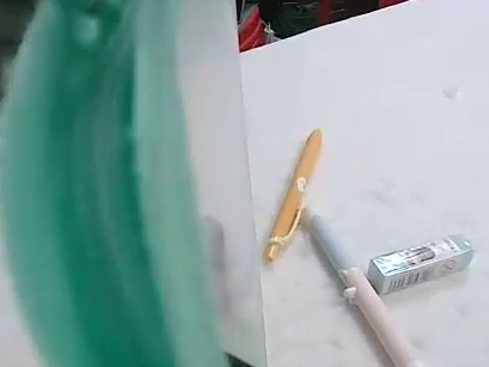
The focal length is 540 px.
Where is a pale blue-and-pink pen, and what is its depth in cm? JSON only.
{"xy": [371, 309], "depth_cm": 29.1}
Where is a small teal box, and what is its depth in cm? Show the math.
Location: (419, 262)
Edge pixels: (369, 279), (473, 247)
Apparent size = √((473 - 369)² + (279 - 247)²) = 109 px
True size ≈ 6.1 cm
Distance from the camera = focal length × true size / apparent size = 540 × 6.1 / 109 = 30.2 cm
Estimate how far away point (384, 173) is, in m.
0.384
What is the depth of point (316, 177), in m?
0.386
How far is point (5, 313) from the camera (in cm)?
31.1
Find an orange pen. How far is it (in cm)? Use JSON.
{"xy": [295, 193], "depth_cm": 36.3}
